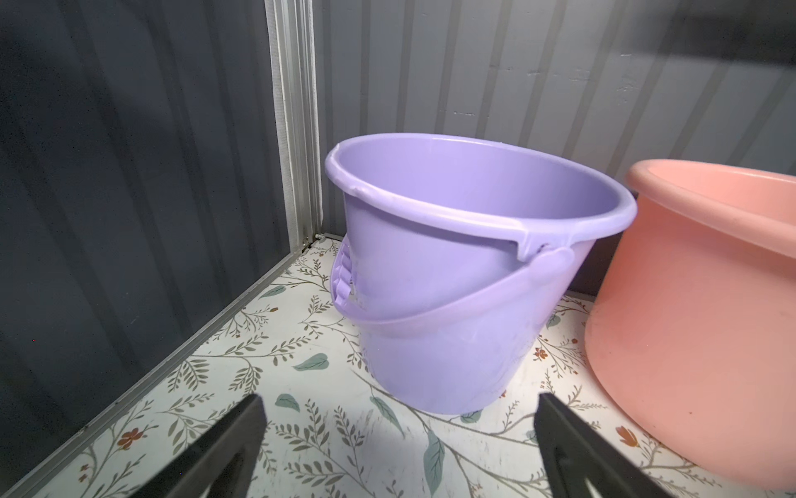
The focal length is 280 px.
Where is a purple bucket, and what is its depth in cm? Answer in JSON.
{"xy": [476, 222], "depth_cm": 12.1}
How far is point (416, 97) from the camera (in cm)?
37.6
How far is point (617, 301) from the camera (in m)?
0.237
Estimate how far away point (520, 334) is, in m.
0.173
